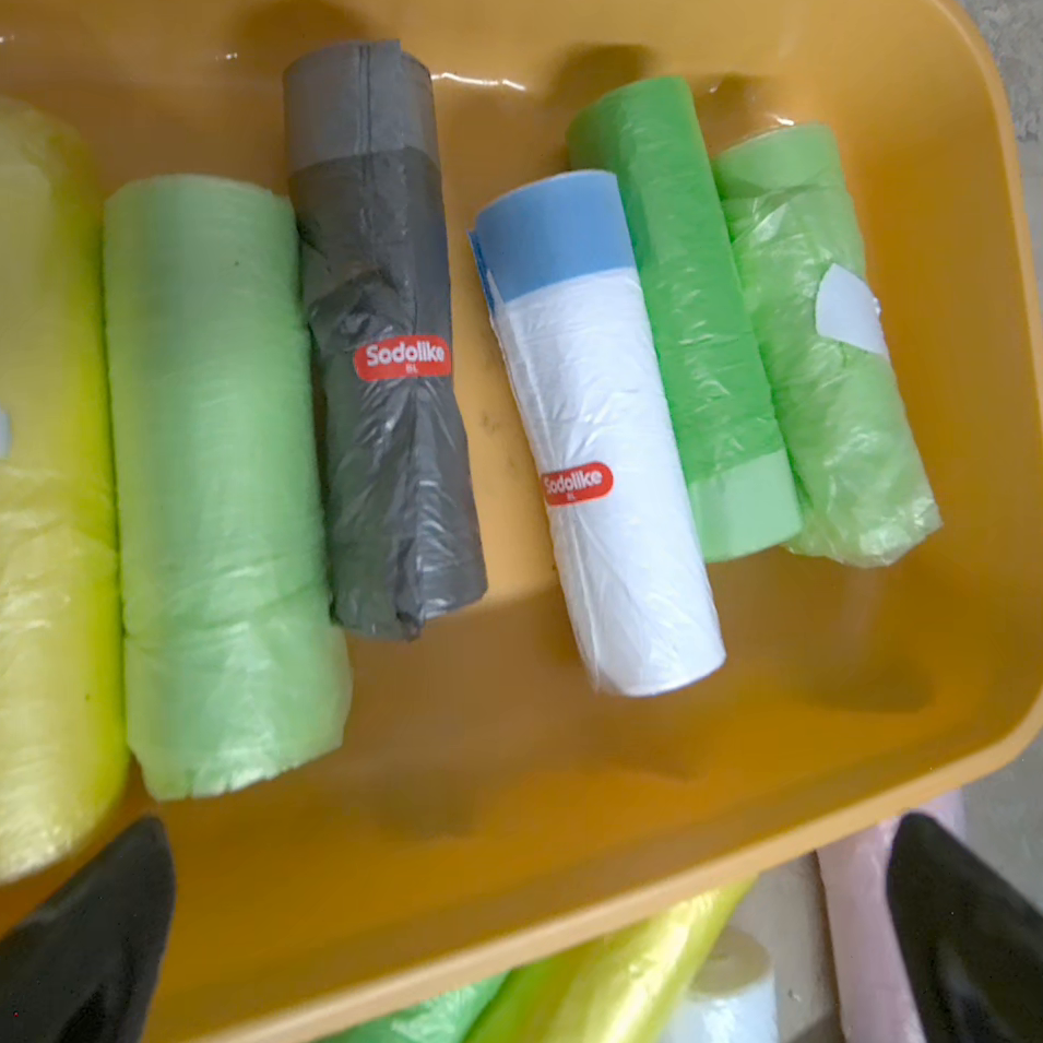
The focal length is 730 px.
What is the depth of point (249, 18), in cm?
20.5
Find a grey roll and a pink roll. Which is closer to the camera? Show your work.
Grey roll: pixel (362, 118), depth ≈ 18.9 cm
Pink roll: pixel (878, 1010), depth ≈ 25.4 cm
Depths: 18.9 < 25.4
Answer: grey roll
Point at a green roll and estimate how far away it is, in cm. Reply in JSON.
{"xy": [237, 670], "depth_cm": 16.4}
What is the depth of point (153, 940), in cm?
8.9
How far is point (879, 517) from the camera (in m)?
0.234
